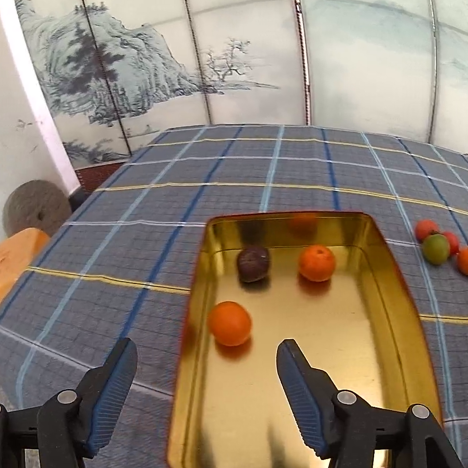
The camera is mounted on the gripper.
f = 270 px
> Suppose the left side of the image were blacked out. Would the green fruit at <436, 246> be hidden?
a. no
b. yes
a.
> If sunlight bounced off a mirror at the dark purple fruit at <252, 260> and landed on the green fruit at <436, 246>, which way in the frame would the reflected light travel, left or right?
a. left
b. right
b.
